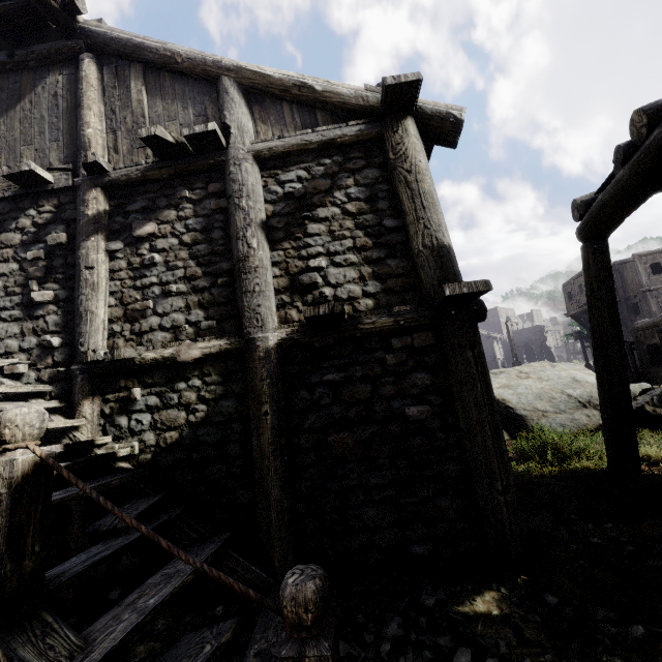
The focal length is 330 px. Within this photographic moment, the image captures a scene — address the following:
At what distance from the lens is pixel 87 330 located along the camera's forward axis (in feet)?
14.9

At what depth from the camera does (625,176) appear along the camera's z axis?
4.60 metres

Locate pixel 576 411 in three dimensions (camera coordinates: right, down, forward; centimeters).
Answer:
(768, 251, 1034)

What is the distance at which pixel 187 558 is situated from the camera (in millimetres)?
2000

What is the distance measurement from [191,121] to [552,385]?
12.8m

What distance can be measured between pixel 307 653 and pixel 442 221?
433cm

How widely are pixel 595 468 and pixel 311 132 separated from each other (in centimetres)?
742

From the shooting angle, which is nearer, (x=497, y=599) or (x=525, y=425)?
(x=497, y=599)

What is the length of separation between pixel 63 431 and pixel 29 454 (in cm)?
246

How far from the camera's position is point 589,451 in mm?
7117

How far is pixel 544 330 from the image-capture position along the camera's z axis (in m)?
52.1

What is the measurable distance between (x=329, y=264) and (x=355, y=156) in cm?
172

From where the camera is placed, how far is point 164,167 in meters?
4.95

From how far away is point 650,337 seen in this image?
14492 millimetres

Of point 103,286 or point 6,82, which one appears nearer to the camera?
point 103,286

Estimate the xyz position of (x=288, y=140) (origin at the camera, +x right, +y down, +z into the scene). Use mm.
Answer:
(-631, -2804, 4863)

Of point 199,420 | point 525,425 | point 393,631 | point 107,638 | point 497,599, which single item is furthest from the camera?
point 525,425

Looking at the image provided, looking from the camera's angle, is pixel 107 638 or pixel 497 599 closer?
pixel 107 638

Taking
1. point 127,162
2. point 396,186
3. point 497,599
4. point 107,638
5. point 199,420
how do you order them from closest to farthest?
point 107,638 < point 497,599 < point 199,420 < point 396,186 < point 127,162

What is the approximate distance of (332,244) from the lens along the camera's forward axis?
14.9ft

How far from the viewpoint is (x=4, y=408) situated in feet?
11.8

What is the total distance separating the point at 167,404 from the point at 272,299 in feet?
6.36

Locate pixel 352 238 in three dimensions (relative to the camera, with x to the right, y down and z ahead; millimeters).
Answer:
(290, -1267, 4531)
